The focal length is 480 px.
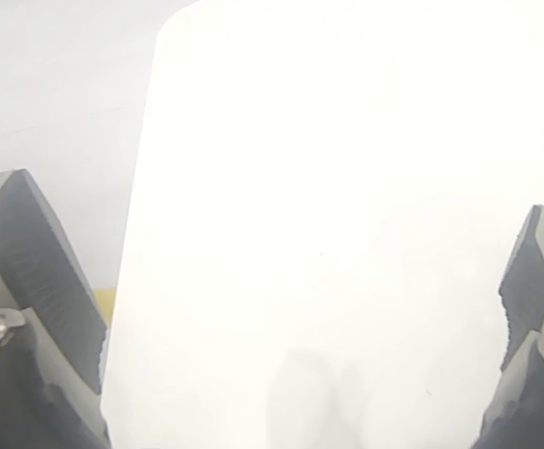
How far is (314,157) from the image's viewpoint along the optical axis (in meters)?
0.316

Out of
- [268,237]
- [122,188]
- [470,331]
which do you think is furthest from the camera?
[122,188]

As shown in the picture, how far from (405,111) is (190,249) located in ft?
0.564

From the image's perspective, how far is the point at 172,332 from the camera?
0.272 metres

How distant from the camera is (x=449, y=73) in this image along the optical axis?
32.8cm

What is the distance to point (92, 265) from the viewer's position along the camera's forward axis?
1252mm

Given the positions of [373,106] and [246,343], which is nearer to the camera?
[246,343]

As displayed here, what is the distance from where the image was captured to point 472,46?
1.108 feet

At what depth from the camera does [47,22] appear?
1937 mm

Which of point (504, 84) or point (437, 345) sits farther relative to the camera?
point (504, 84)

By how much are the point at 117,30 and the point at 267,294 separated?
179.5 cm

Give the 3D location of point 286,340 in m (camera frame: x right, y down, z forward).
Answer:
(0.008, 0.061, 0.253)

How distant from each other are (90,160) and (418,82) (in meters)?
1.294

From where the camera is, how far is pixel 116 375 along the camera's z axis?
0.266m

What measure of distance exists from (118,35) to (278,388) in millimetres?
1814

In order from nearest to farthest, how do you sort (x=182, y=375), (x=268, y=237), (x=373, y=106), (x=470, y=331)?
(x=470, y=331) < (x=182, y=375) < (x=268, y=237) < (x=373, y=106)

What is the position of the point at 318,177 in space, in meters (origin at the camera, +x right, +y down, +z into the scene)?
(0.031, -0.031, 0.306)

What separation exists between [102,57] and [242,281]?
168.1 centimetres

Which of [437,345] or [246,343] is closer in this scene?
[437,345]

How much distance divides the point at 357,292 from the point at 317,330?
0.030m

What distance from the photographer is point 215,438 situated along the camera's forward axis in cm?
23.6

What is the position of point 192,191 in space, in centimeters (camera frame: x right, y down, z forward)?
(-5.4, -2.3, 32.6)

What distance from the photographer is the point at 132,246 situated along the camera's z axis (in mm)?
313
